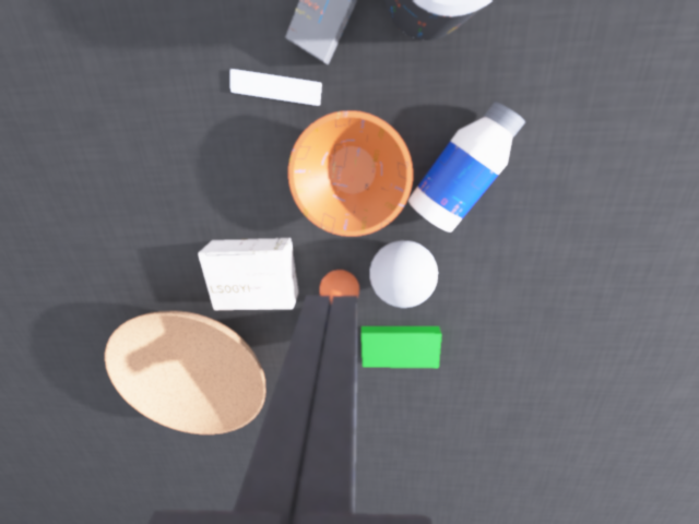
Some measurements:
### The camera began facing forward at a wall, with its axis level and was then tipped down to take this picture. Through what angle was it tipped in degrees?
63°.

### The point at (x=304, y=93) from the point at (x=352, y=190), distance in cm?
9.6 centimeters.

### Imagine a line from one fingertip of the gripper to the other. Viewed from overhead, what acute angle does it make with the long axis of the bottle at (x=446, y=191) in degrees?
57°.

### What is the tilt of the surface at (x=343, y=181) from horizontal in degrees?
0°.

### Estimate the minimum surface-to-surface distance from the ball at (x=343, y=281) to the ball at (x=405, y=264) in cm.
1.8 centimeters.

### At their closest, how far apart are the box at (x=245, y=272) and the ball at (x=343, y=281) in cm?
3.1 centimeters.

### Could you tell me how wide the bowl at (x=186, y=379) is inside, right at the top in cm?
18.8 centimeters.

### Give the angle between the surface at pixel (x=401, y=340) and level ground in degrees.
1°.

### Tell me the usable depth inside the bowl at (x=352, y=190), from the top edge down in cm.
3.3 centimeters.

